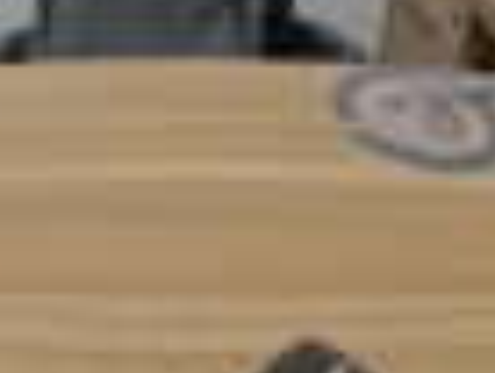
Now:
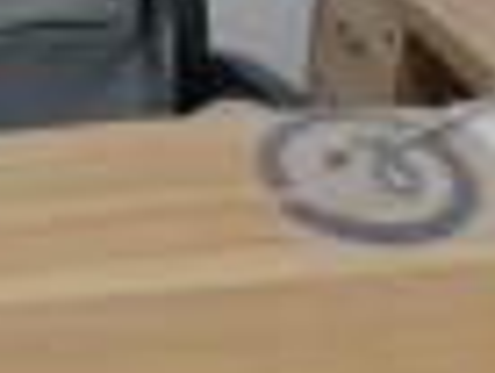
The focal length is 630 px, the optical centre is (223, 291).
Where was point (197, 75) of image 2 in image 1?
[281, 35]
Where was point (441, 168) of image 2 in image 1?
[482, 120]
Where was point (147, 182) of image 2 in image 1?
[240, 106]
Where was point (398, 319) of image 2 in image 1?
[434, 222]
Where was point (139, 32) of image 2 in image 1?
out of view
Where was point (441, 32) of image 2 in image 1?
out of view
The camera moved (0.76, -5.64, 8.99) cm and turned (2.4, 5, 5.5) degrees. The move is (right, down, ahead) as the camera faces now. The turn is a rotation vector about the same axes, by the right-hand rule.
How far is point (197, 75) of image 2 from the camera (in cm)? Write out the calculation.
Match in image 1: (281, 35)
Lens distortion: too large to triangulate
Depth by eye ≈ 91.3 cm
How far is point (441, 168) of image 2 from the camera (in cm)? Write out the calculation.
Match in image 1: (482, 120)
Lens distortion: too large to triangulate
Depth by eye ≈ 43.9 cm
